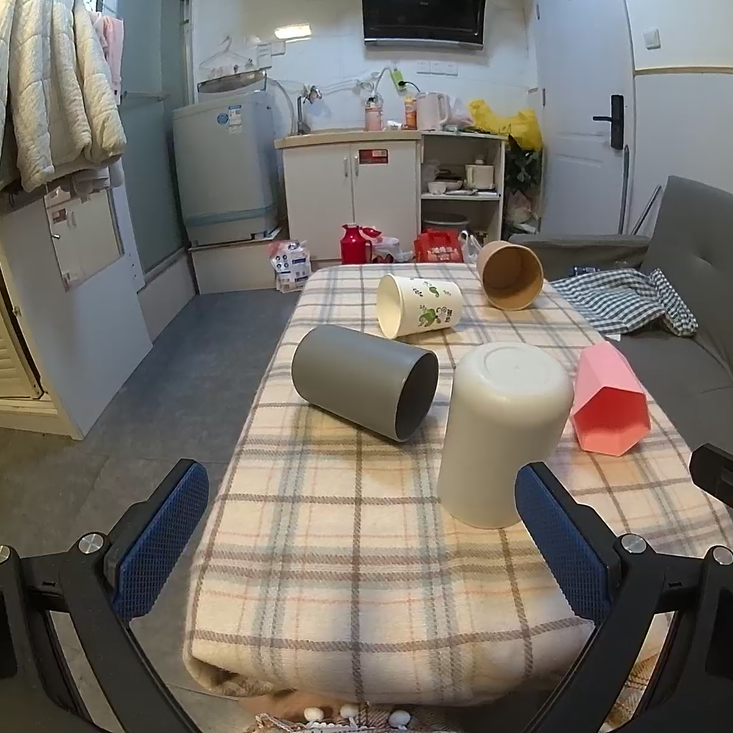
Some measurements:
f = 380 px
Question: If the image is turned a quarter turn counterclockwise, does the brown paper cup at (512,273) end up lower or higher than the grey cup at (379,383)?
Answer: Higher.

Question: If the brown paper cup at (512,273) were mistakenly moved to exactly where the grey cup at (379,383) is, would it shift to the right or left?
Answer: Left.

